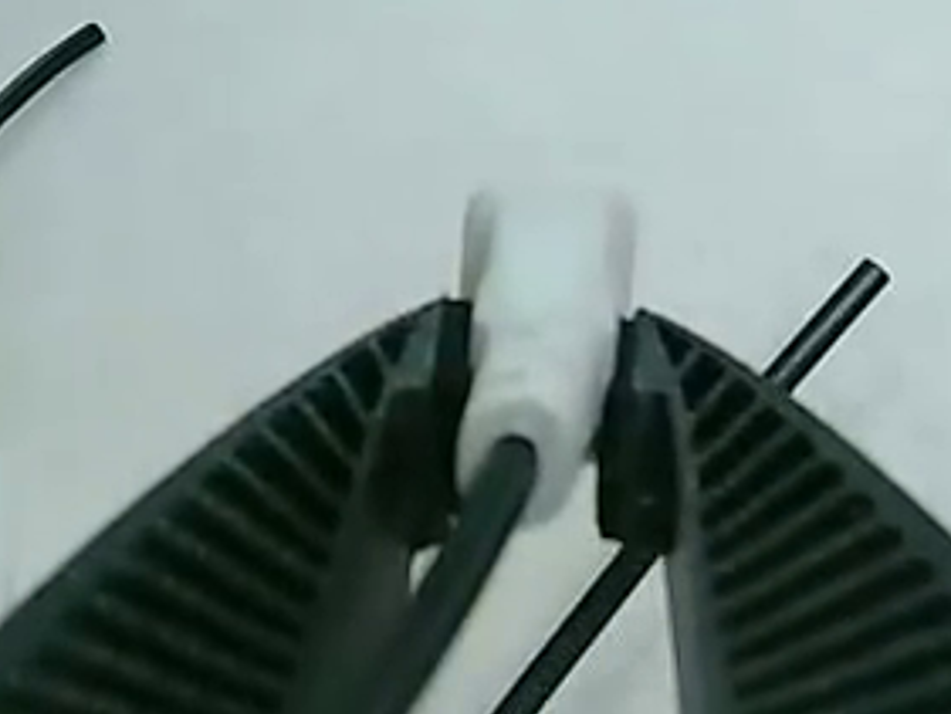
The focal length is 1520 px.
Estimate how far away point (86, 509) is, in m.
0.282
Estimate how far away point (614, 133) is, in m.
0.307
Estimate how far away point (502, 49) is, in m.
0.331
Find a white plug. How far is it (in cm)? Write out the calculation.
Location: (546, 370)
Edges: (473, 354), (615, 362)
Size in the image = sqrt((615 - 473)^2 + (362 - 354)^2) = 142 px
True size: about 1.2 cm
Depth = focal length * true size / size in the image = 1520 * 1.2 / 142 = 12.8 cm
